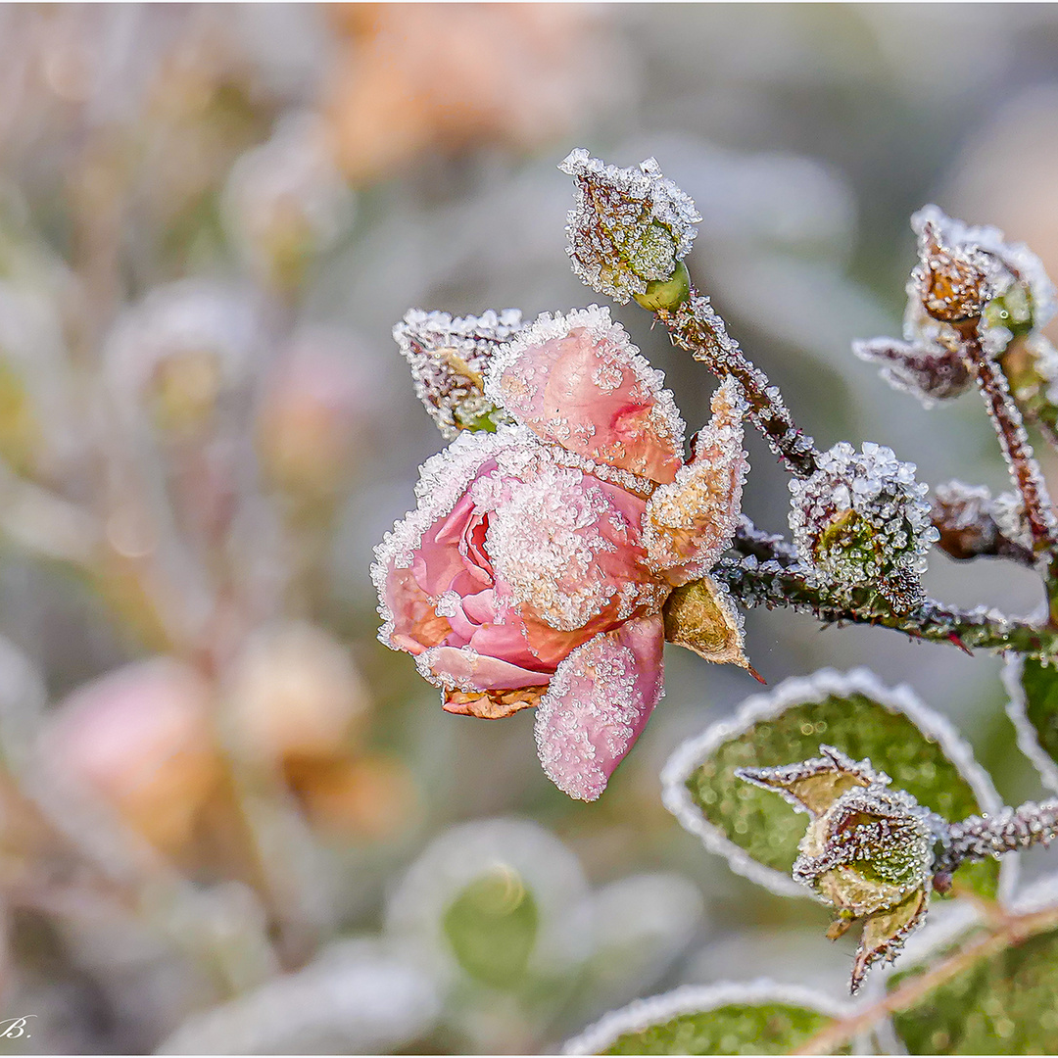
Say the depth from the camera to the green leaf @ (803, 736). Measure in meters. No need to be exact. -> 0.15 meters, roughly.
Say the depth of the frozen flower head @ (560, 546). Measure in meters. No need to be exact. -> 0.11 meters, roughly.
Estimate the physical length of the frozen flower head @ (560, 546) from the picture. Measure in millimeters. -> Best guess, 40 millimeters.
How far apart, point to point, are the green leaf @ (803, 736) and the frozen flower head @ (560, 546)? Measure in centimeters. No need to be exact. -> About 5 centimeters apart.
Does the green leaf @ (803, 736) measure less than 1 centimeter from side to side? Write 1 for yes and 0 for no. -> 0
